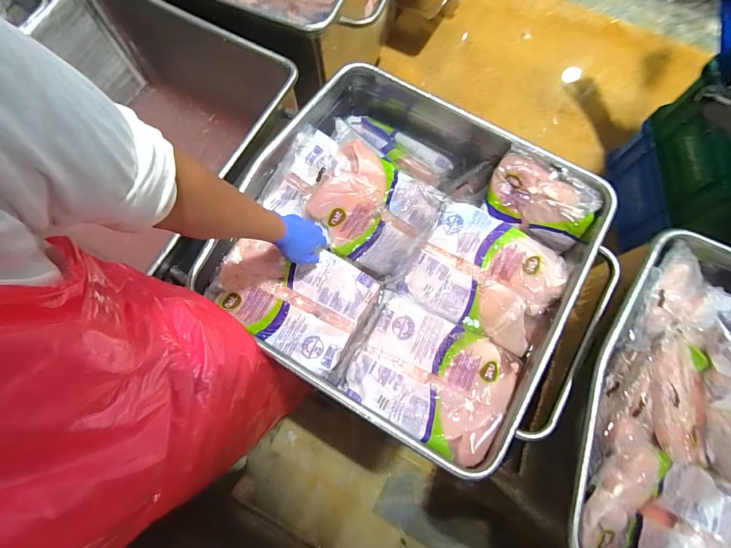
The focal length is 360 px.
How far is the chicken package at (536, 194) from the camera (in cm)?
80.7
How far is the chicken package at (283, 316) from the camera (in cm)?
72.6
